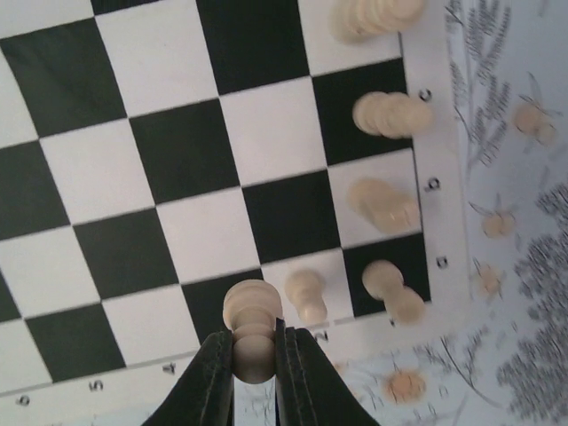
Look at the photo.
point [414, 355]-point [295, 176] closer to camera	point [295, 176]
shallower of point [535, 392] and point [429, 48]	point [429, 48]
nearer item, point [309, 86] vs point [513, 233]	point [309, 86]
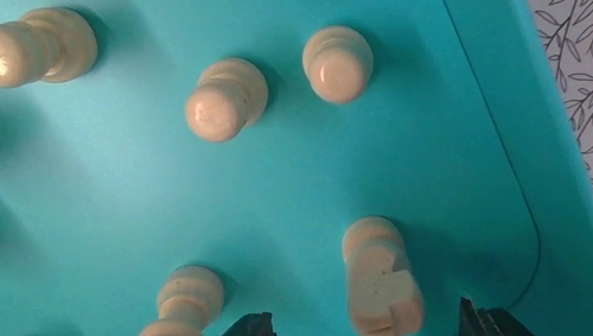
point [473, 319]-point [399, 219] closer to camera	point [473, 319]
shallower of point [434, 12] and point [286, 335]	point [434, 12]
